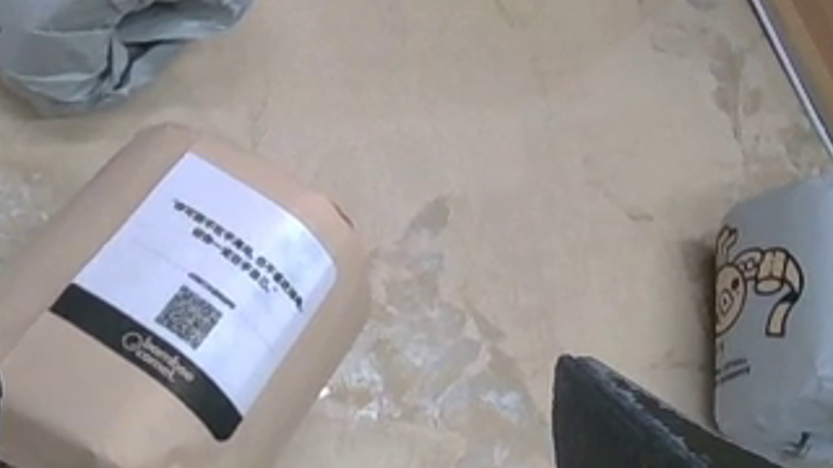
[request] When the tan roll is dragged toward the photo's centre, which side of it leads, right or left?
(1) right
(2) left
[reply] 1
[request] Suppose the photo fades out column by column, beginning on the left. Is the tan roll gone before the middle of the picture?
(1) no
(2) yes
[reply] 2
